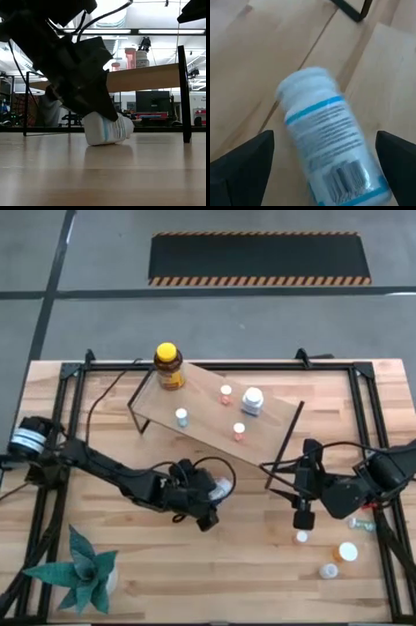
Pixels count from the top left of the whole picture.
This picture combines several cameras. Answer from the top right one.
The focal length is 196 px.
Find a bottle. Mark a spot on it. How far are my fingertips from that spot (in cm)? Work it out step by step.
Where the fingertips would meet: at (326, 139), depth ≈ 11.0 cm
Bottle: at (328, 147), depth ≈ 8.5 cm
Forward = object depth − fingertip depth = 8.5 − 11.0 = -2.5 cm
Right of the fingertips ≈ -0.1 cm
Down from the fingertips ≈ 0.0 cm
Total distance = √(forward² + right² + down²) = √((-2.5)² + (-0.1)² + 0.0²) = 2.5 cm
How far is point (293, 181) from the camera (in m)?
0.128
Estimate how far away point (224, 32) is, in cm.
18.3
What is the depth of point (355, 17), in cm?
19.7
